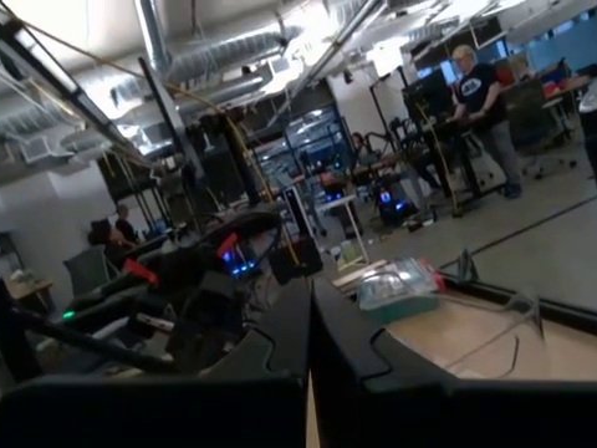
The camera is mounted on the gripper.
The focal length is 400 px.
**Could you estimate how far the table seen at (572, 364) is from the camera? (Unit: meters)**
0.414 m.

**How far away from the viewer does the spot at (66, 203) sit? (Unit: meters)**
4.251 m.

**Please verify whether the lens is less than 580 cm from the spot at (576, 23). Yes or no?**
Yes.

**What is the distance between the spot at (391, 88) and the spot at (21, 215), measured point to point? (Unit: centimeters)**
444.7 cm.

